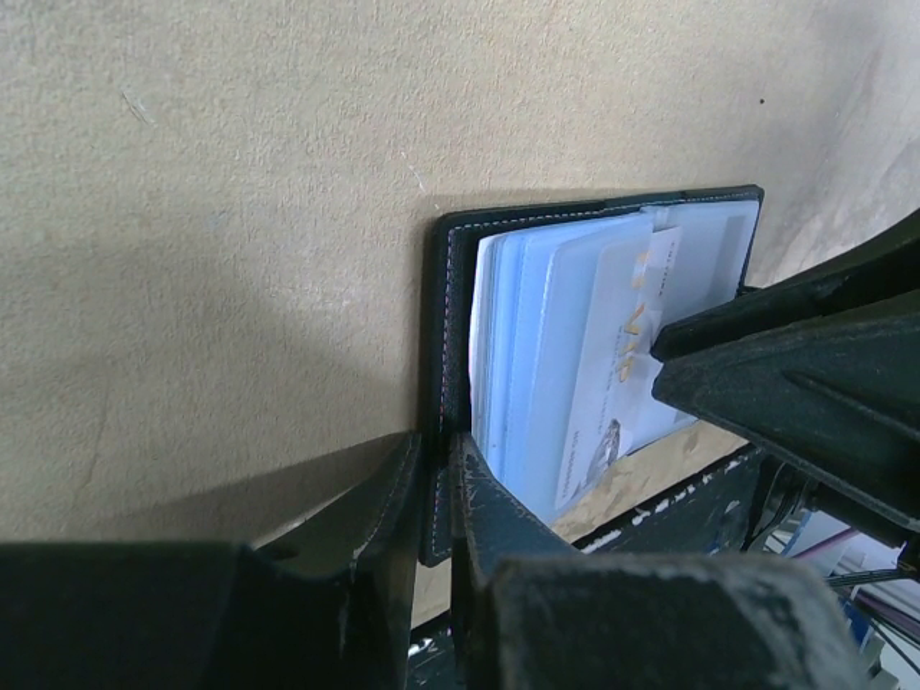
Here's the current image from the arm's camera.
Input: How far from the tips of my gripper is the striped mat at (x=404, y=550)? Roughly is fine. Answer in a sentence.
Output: I don't see a striped mat.
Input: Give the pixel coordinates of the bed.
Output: I can't answer that: there isn't a bed in the photo.
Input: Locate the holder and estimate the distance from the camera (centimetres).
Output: (x=446, y=286), 13 centimetres
